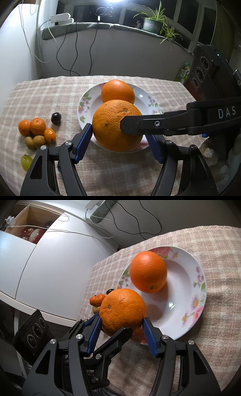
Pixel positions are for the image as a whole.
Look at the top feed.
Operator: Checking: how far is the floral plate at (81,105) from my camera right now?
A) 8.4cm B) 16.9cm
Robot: B
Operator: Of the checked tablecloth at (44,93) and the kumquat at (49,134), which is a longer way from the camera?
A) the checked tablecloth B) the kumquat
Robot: A
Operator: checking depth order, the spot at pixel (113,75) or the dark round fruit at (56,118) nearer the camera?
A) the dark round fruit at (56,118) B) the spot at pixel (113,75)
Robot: A
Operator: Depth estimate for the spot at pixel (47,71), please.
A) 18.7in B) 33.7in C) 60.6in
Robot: A
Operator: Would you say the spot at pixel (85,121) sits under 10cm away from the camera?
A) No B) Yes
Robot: A
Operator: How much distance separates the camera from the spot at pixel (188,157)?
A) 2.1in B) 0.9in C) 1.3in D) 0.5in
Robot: A
